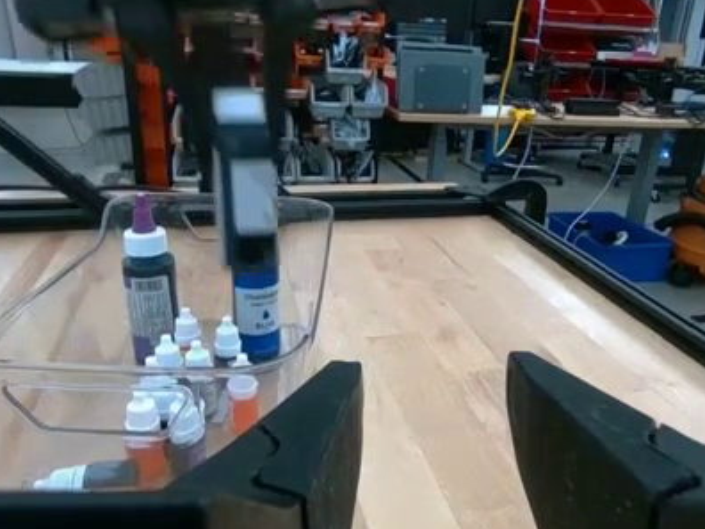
Estimate the distance between the camera and the spot at (64, 120).
Options: 1750 centimetres | 435 centimetres | 872 centimetres

435 centimetres

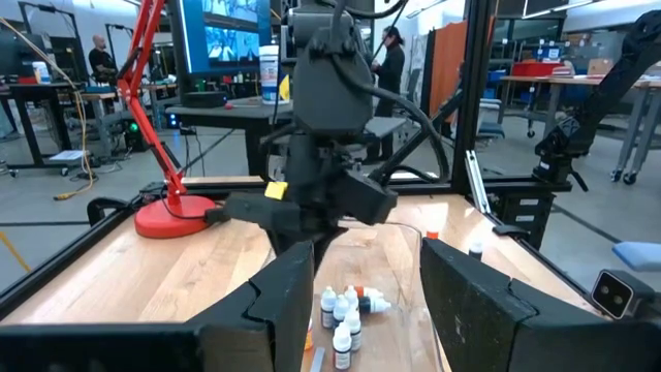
Estimate the distance between the camera and the spot at (55, 245).
Options: 616 centimetres | 364 centimetres | 127 centimetres | 215 centimetres

215 centimetres

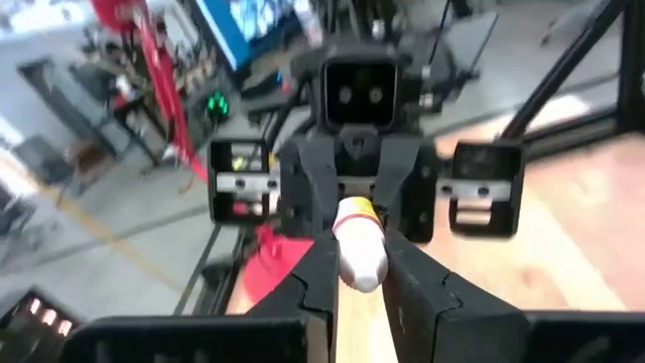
Estimate the distance between the camera and the spot at (259, 197).
Options: 21 centimetres | 38 centimetres

21 centimetres

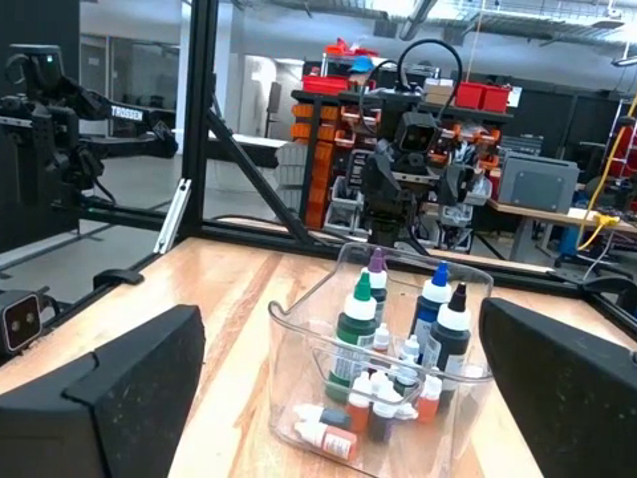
Estimate the distance between the camera and the spot at (309, 23).
Options: 460 centimetres | 923 centimetres | 1852 centimetres

460 centimetres

